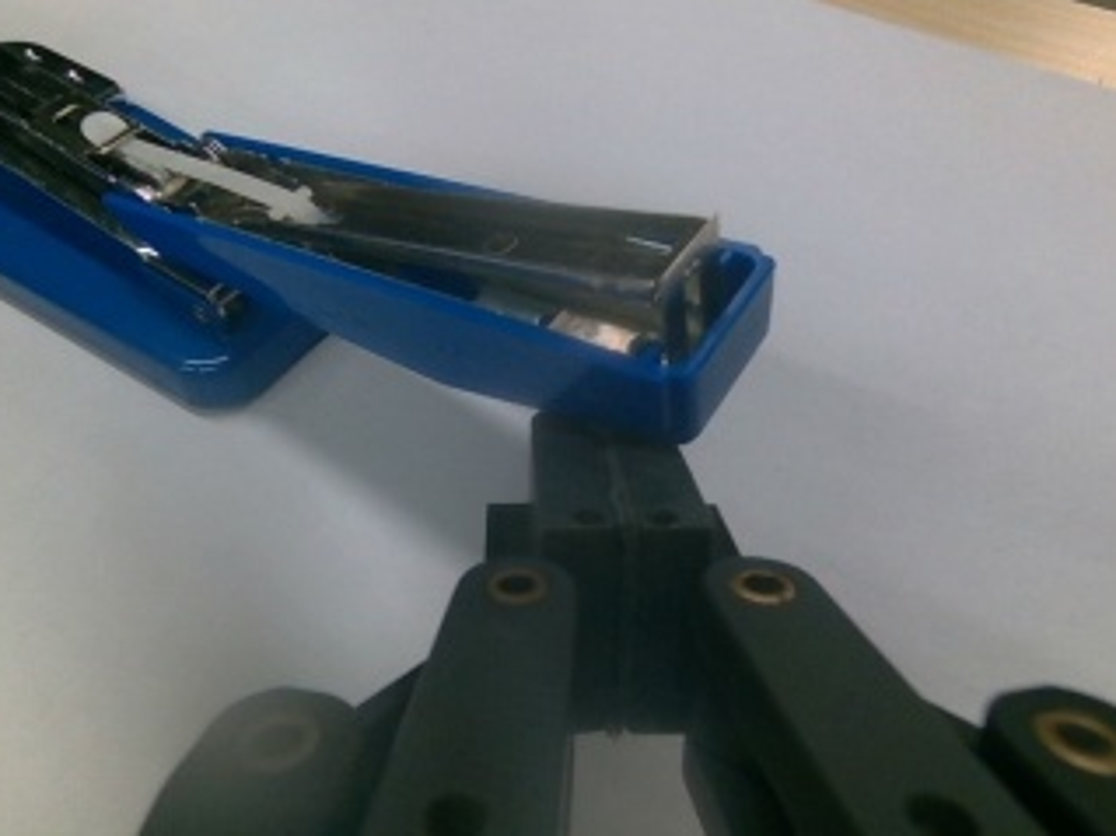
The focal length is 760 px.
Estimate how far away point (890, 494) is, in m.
0.13
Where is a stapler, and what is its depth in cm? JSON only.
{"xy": [208, 250], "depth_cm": 12.5}
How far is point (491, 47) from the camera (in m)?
0.22
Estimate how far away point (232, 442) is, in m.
0.14
